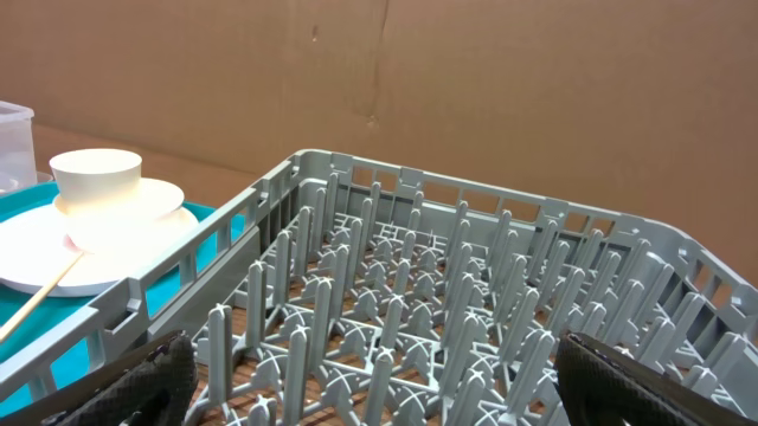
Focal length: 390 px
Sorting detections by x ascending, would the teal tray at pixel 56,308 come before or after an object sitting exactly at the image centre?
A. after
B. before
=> B.
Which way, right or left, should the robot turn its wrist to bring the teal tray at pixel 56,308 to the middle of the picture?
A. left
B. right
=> A.
